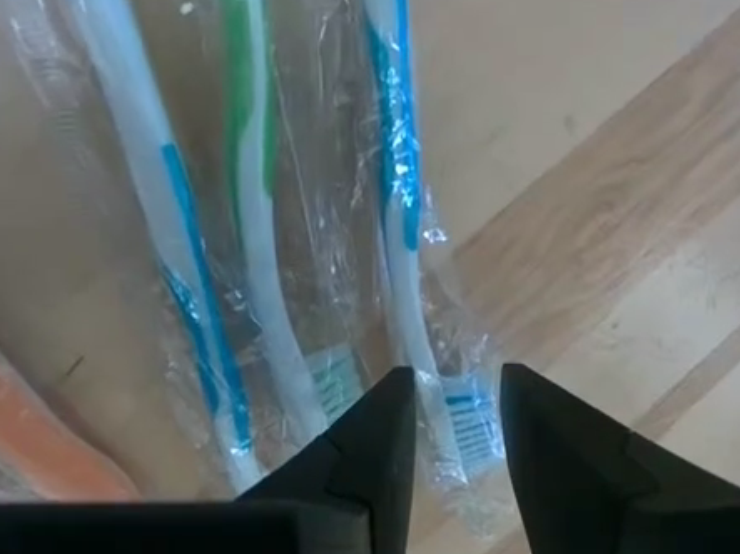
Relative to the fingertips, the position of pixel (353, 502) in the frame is lower.
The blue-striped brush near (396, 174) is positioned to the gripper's left.
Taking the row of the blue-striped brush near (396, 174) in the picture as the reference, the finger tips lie below it.
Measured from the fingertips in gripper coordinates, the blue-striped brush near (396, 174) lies 0.013 m to the left, 0.039 m up and 0.010 m forward.
